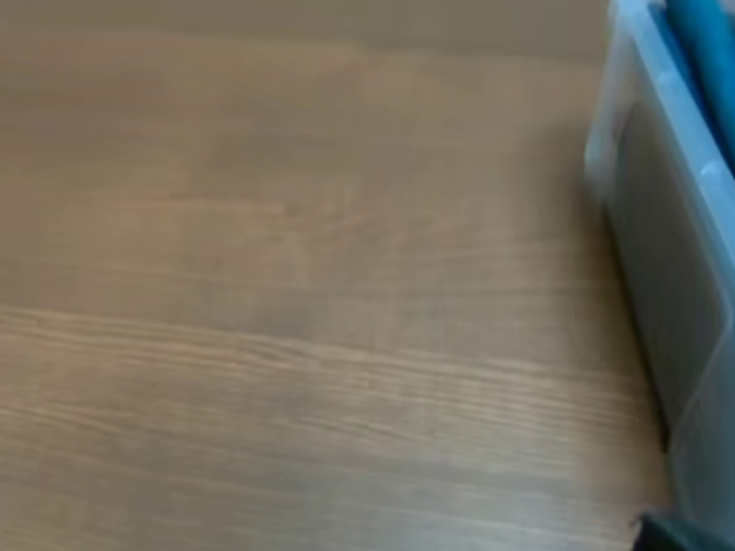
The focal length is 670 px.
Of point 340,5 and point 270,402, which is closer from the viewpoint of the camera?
point 270,402

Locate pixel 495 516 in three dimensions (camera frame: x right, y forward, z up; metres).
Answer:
(0.061, 0.327, -0.117)

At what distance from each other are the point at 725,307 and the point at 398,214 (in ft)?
0.768

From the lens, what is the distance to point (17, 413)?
1.129 ft

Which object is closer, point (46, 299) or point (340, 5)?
point (46, 299)

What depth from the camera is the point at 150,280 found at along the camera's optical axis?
42.1 centimetres

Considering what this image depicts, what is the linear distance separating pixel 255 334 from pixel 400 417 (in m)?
0.099

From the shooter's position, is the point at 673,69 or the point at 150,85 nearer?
the point at 673,69

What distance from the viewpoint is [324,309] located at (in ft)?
1.359

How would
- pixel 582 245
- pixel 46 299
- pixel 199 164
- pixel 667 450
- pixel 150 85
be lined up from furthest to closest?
pixel 150 85, pixel 199 164, pixel 582 245, pixel 46 299, pixel 667 450

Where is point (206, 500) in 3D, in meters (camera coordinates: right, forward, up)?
(-0.079, 0.320, -0.110)

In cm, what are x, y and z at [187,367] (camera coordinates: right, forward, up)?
(-10.3, 37.5, -5.3)

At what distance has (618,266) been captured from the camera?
18.11 inches

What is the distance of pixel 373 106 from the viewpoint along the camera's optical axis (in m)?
0.581

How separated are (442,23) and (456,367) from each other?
1.273 ft

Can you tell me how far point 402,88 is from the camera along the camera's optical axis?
60.6cm

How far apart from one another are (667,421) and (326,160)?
0.297 meters

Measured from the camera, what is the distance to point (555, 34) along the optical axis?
2.129ft

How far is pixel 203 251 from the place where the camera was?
0.443m

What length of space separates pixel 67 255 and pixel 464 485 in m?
0.290

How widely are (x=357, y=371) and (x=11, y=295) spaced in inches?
8.77

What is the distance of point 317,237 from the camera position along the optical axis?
0.461 metres

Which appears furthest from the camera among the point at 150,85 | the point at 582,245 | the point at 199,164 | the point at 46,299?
the point at 150,85
